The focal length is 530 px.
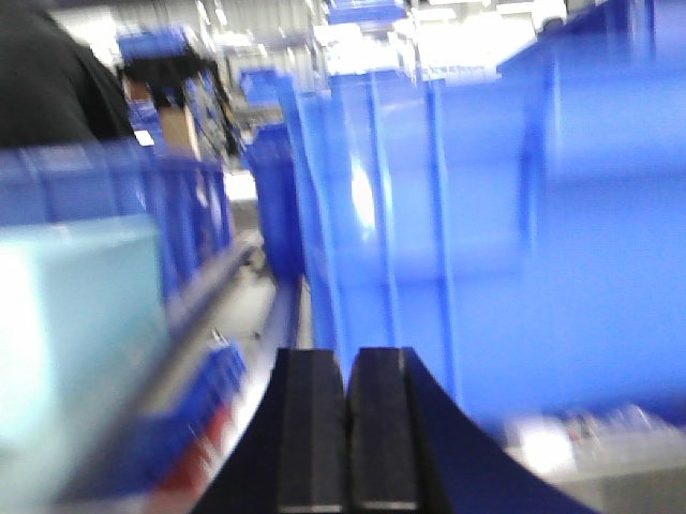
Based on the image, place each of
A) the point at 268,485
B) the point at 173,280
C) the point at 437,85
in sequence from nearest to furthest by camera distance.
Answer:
the point at 268,485 < the point at 437,85 < the point at 173,280

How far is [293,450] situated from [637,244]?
9.27 inches

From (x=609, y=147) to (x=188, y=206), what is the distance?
48.6 centimetres

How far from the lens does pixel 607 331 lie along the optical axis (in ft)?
0.877

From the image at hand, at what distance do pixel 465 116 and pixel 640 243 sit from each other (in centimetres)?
10.8

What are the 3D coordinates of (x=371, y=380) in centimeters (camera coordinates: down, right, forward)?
(2.7, 0.6, 10.1)

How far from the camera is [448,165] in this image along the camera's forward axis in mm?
245

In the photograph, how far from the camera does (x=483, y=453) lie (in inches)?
3.06

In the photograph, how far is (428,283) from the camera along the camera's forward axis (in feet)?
0.844

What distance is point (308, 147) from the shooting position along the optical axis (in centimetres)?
24.4

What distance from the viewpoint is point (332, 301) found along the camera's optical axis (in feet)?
0.842

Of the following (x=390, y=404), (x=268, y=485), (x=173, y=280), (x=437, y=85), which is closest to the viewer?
(x=268, y=485)

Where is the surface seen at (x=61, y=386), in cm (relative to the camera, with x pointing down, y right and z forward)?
(8.3, -15.8, 30.1)

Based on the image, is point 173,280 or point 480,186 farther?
point 173,280

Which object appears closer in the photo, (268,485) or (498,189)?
(268,485)

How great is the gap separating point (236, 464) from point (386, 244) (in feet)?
0.587

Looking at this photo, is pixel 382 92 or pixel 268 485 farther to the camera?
pixel 382 92

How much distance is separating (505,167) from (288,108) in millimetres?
104

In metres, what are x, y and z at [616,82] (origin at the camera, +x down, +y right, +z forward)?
(-0.070, 0.122, 0.237)

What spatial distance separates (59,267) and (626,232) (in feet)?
0.960

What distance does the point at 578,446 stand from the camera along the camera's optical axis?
25.2 centimetres

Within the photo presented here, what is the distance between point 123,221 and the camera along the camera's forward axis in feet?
1.633

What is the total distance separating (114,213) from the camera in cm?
50.3
